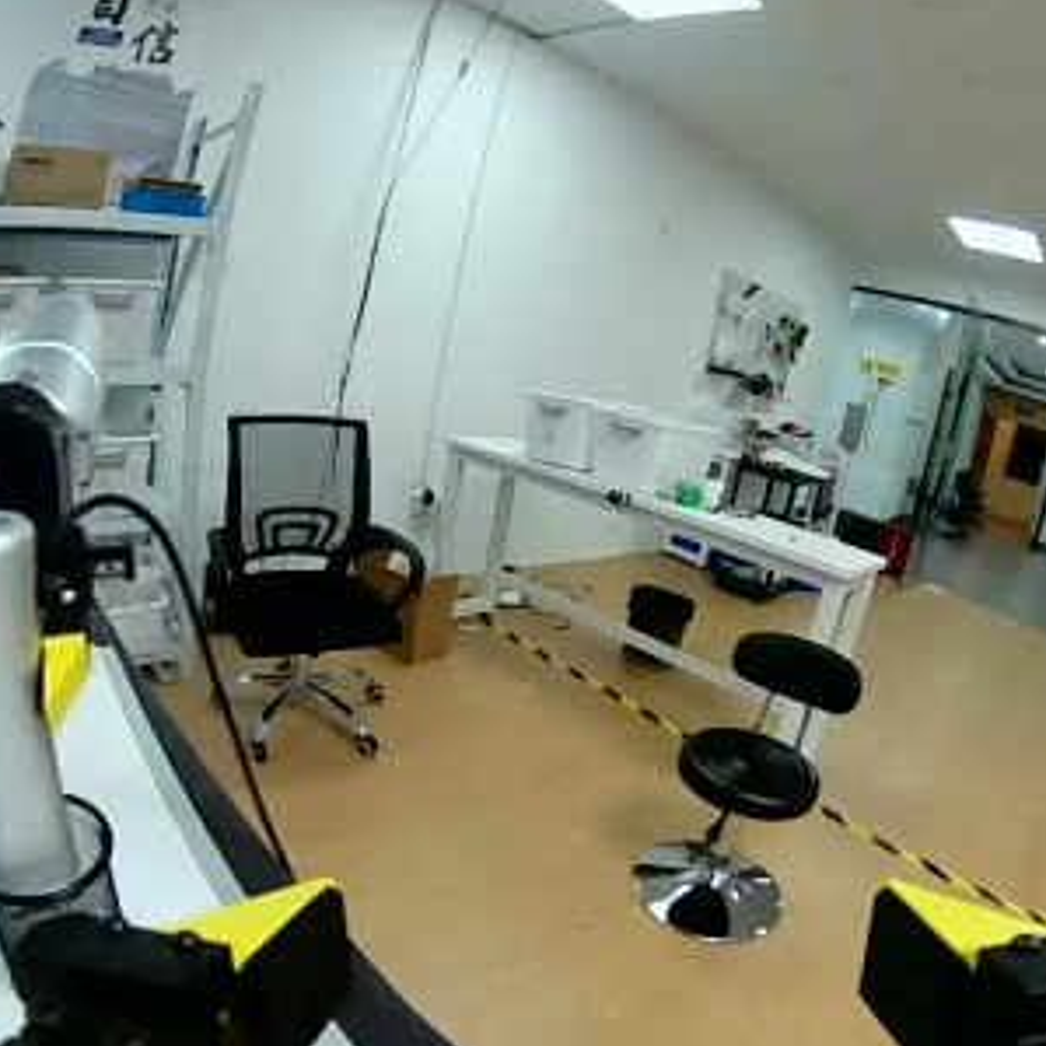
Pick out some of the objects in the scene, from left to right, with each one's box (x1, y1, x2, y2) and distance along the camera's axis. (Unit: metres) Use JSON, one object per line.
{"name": "cardboard box", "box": [0, 143, 112, 210], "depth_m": 1.310}
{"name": "white plastic bin", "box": [63, 280, 161, 364], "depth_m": 1.537}
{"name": "black office chair", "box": [210, 416, 427, 759], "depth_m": 1.804}
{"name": "white table", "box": [434, 437, 885, 756], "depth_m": 1.831}
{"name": "white plastic bin", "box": [525, 392, 595, 472], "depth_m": 2.372}
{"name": "white plastic bin", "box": [591, 402, 721, 493], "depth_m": 2.222}
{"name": "black trash can", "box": [623, 584, 696, 668], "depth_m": 2.811}
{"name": "black office chair", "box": [633, 633, 864, 945], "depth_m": 1.667}

